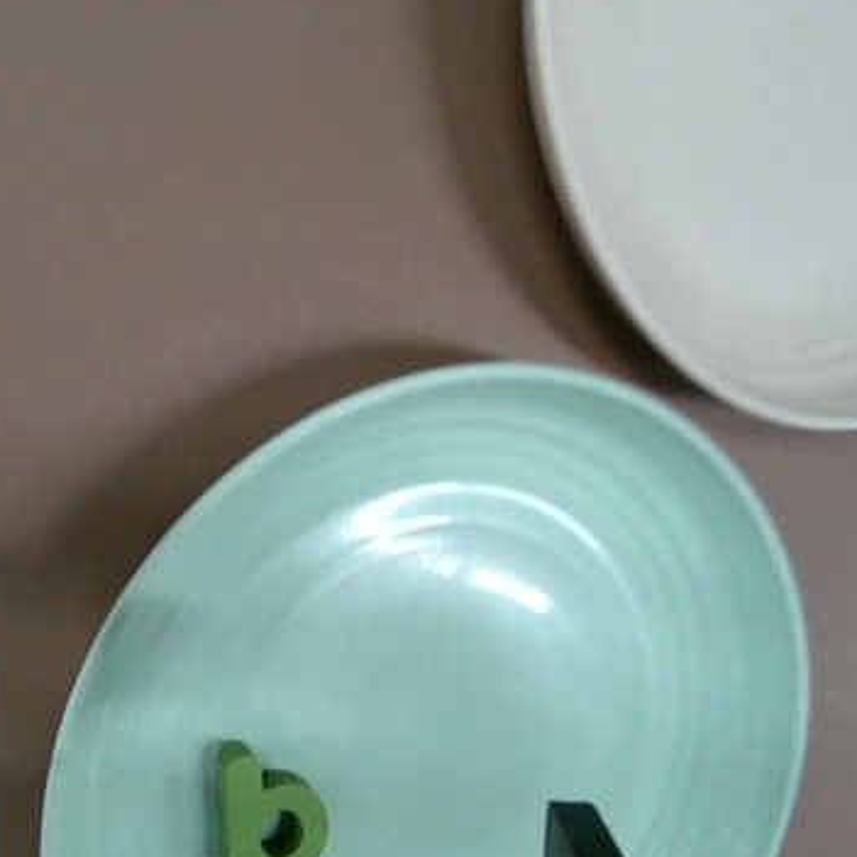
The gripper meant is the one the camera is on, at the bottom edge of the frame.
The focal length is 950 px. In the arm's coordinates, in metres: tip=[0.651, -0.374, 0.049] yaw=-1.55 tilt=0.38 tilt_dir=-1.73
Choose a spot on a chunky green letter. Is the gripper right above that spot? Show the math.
Chunky green letter: pixel (267, 816)
Where the gripper would land: (196, 733)
Gap right in the image ≈ 0.014 m
Gap up in the image ≈ -0.018 m
Image right, in the arm's axes = (cos(yaw), sin(yaw)) = (cos(-1.55), sin(-1.55)) = (0.021, -1.000)
Image up, in the arm's axes = (-sin(yaw), cos(yaw)) = (1.000, 0.021)
Move = gap right × image right + gap up × image up = 0.014 × (0.021, -1.000) + (-0.018) × (1.000, 0.021) = (-0.018, -0.014) m
Goal = tip + move = (0.651, -0.374) + (-0.018, -0.014) = (0.633, -0.388) m
Length of the move = √((-0.018)² + (-0.014)²) = 0.023 m
Lined up (within 0.02 m)? 0.023 ≥ 0.02, so no
